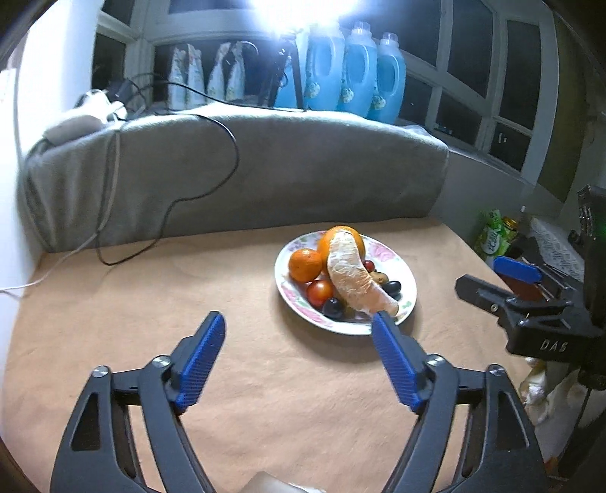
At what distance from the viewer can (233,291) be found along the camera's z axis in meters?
0.28

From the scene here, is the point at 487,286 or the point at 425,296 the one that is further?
the point at 425,296

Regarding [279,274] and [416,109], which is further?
[416,109]

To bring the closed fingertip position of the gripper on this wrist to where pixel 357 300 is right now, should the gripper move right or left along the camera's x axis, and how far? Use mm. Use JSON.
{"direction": "right", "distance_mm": 61}

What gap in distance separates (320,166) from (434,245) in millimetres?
263

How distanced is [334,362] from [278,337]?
0.07 metres

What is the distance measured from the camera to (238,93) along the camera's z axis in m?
0.61

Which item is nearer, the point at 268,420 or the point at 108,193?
the point at 268,420

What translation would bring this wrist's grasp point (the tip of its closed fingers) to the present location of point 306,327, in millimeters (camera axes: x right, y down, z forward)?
(8, 49, 119)

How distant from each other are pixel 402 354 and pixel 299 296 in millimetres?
189

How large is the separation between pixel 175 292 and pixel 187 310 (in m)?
0.04

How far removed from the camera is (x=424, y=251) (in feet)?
1.25

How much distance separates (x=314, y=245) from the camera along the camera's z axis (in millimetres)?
333

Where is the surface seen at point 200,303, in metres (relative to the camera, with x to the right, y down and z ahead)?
(-0.116, 0.061, 0.255)

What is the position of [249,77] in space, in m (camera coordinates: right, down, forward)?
(-0.161, -0.572, 0.596)

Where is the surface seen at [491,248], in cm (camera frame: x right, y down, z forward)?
(62.8, -1.1, 57.1)

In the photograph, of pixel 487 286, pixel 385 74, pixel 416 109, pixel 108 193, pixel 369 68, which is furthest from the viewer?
pixel 416 109

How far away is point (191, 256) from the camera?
31.5 cm

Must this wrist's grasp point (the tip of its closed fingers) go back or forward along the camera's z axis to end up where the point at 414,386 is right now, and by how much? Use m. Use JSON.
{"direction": "back", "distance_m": 0.068}

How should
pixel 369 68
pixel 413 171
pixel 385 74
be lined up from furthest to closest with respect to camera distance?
pixel 385 74 > pixel 369 68 > pixel 413 171

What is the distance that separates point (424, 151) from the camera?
374 mm

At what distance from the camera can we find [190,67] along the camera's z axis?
0.50 m

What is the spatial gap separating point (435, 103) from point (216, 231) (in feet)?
4.80

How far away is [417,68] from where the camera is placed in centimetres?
86.5

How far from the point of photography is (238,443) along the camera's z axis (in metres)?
0.14

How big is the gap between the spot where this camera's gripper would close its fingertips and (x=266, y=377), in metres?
0.11

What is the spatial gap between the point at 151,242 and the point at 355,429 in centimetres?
37.8
